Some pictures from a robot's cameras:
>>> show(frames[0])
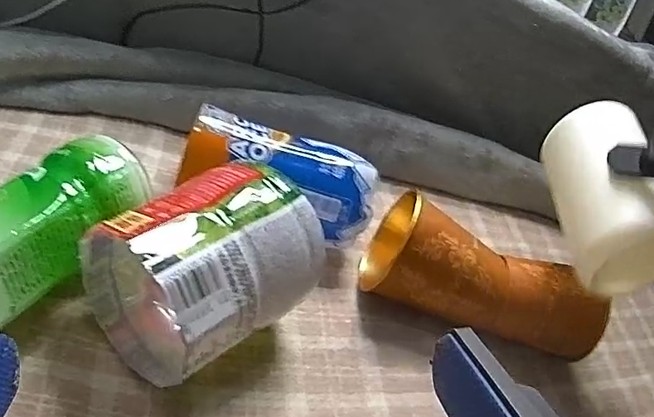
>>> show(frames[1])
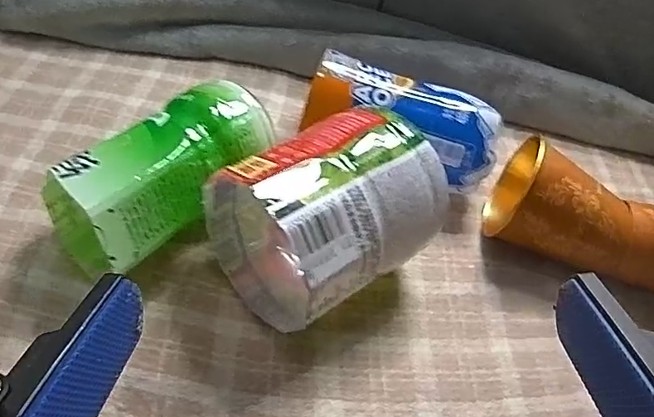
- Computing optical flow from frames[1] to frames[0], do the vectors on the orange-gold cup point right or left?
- Left.
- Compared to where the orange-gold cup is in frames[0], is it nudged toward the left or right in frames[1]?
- Right.
